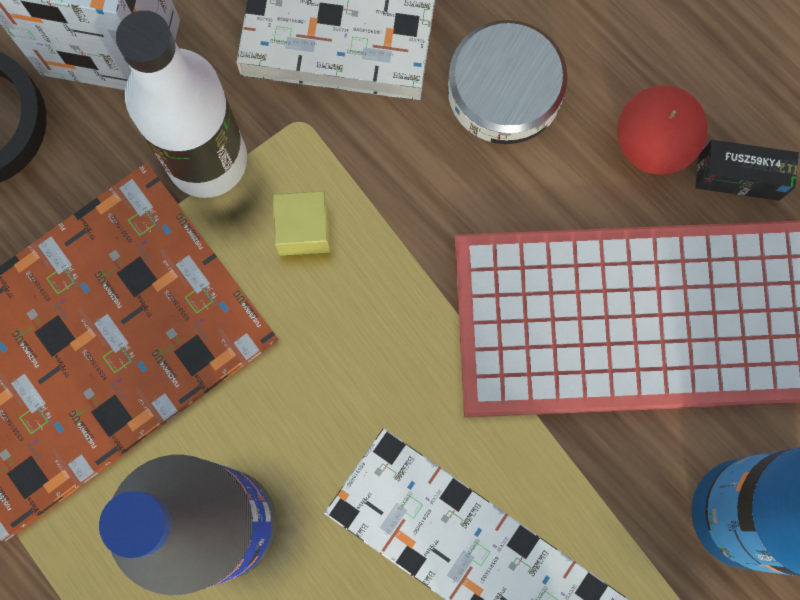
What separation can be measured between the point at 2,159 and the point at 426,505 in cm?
38.9

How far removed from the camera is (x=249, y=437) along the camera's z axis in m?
0.870

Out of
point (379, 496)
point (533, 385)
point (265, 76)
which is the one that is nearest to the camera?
point (379, 496)

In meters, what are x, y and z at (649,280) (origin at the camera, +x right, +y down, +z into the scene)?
(0.176, -0.014, 0.874)

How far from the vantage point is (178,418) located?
87.2cm

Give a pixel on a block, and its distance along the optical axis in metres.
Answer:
[301, 223], 0.860 metres

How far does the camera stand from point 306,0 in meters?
0.900

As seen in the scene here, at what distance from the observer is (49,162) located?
906mm

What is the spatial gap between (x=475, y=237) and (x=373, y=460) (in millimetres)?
183

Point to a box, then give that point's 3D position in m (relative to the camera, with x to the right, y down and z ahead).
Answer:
(747, 170), at (0.244, -0.091, 0.867)

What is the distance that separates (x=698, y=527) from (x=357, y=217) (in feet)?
1.062

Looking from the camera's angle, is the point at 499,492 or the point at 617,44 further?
the point at 617,44

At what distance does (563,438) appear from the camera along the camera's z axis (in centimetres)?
87.1

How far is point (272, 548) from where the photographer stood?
0.857 meters

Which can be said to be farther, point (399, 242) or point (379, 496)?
point (399, 242)

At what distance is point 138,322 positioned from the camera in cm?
87.1

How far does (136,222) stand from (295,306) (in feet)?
0.421

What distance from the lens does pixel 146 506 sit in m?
0.565

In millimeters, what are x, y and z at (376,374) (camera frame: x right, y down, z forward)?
(-17, 53, 878)
